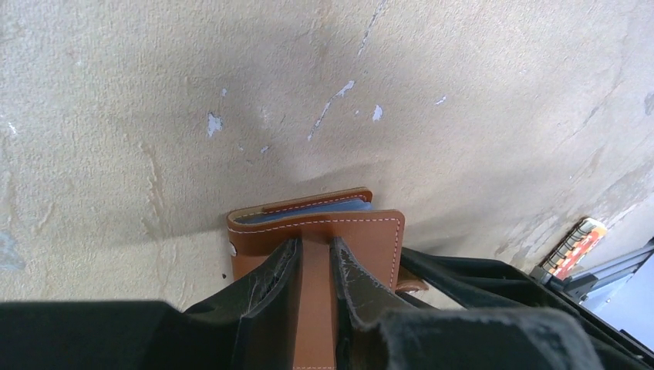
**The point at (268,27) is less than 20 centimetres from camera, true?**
Yep

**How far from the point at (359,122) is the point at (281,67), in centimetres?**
Roughly 4.5 centimetres in a straight line.

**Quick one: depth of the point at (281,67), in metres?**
The point at (281,67) sits about 0.119 metres away.

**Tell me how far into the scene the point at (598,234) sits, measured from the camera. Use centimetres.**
It's roughly 36.6 centimetres from the lens.

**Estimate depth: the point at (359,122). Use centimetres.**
It's 14.8 centimetres away.

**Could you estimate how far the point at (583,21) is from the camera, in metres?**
Approximately 0.177 metres.

